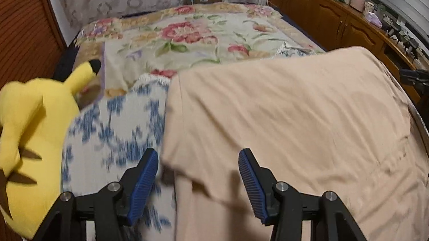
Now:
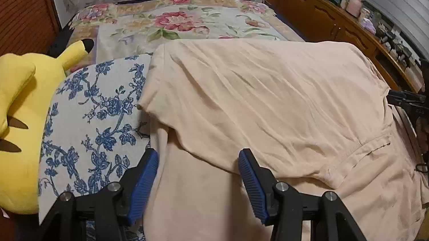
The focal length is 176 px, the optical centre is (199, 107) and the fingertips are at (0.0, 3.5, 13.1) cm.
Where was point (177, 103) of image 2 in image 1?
[201, 150]
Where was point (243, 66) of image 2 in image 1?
[265, 97]
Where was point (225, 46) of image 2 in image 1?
[244, 74]
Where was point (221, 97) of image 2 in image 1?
[245, 136]
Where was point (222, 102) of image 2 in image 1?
[246, 141]
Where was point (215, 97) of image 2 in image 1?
[239, 137]
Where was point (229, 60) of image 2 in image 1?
[250, 91]
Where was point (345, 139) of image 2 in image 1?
[365, 162]
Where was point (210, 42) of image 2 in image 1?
[228, 70]
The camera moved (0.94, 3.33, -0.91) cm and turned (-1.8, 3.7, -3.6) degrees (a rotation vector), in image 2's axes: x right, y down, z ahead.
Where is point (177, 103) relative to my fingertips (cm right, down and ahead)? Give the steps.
In image 1: (201, 150)
Lens distortion: small
Corrected for the turn = (201, 150) rotated by (1.8, -3.7, 3.6) degrees = (187, 144)
Disparity in y = 144 - 103 = 41 px
Pixels from centre = 144 - 107 = 37 px
Depth = (focal length · move down - pixels from centre · move ahead) / disparity = (176 · 3.33 - 37 · (-0.91)) / 41 = (586.08 - (-33.67)) / 41 = 619.75 / 41 = 15.1 cm
Right of the camera = (x - centre x) · depth / focal length = (177 - 199) · 15.1 / 176 = -1.9 cm
Down from the camera = (y - centre y) · depth / focal length = (103 - 107) · 15.1 / 176 = -0.3 cm
Offset = (right, down, depth) - fingertips = (-1.9, -0.3, 15.1) - (0.0, 3.5, 13.1) = (-1.9, -3.8, 2.0) cm
If I closed now, would that point be between the fingertips? no
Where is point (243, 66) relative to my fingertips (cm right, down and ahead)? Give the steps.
In image 1: (265, 97)
Lens distortion: small
Corrected for the turn = (265, 97) rotated by (1.8, -3.7, 3.6) degrees = (253, 95)
Disparity in y = 95 - 66 = 29 px
Pixels from centre = 95 - 107 = -12 px
Depth = (focal length · move down - pixels from centre · move ahead) / disparity = (176 · 3.33 - (-12) · (-0.91)) / 29 = (586.08 - 10.92) / 29 = 575.16 / 29 = 19.8 cm
Right of the camera ≈ 5.2 cm
Down from the camera ≈ -4.8 cm
Offset = (right, down, depth) - fingertips = (5.2, -4.8, 19.8) - (0.0, 3.5, 13.1) = (5.2, -8.3, 6.7) cm
If I closed now, would that point be between the fingertips? no
